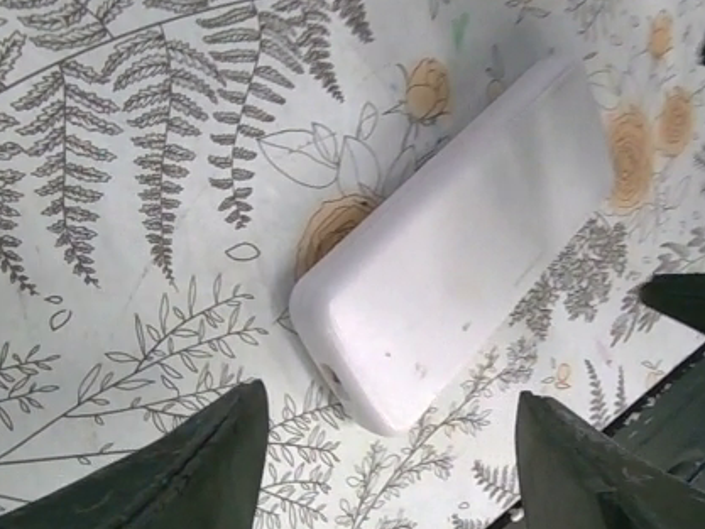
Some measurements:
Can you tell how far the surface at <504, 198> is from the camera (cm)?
21.8 cm.
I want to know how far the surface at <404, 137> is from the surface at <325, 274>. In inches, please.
2.1 in.
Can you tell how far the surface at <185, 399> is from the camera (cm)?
17.8 cm.
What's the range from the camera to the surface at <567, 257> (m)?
0.273 m.
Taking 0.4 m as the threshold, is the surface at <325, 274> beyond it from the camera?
No.
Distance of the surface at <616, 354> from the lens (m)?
0.303 m.
